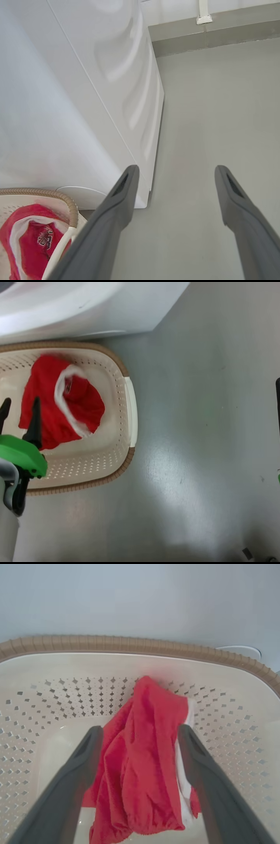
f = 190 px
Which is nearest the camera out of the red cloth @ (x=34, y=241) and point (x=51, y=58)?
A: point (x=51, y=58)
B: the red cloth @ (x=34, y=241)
A: point (x=51, y=58)
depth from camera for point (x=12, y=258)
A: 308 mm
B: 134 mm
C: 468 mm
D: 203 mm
A: 308 mm
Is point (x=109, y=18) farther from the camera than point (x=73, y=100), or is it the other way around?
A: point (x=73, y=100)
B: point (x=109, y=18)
B: point (x=109, y=18)
